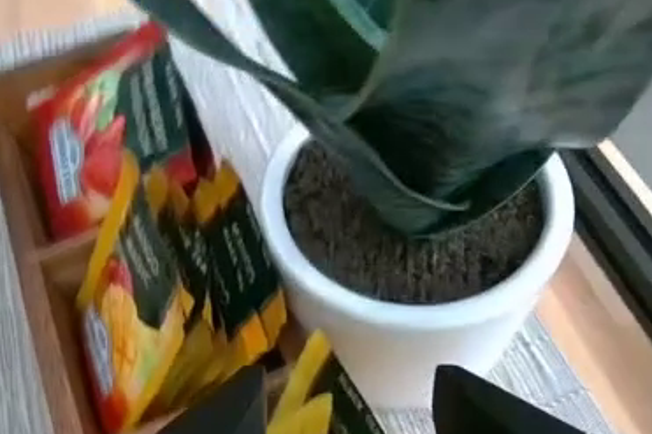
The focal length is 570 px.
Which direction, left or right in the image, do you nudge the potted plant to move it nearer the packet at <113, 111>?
left
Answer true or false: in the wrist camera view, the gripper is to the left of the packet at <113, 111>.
false
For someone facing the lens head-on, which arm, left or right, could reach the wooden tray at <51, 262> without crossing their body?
right
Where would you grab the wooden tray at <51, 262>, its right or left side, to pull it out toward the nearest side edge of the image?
left
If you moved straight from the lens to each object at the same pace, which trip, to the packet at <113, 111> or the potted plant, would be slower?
the packet
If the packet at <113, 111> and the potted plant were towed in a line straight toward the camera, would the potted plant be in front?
yes
